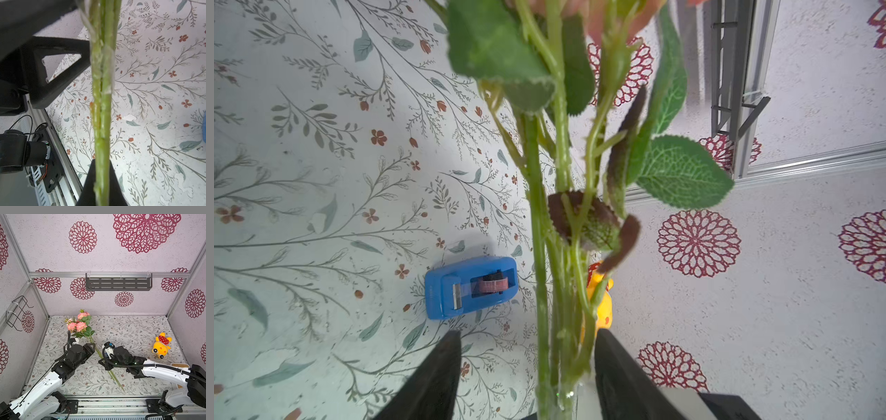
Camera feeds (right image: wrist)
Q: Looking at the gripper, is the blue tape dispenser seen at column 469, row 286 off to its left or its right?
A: Left.
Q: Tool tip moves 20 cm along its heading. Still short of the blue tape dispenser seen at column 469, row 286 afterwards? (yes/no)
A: No.
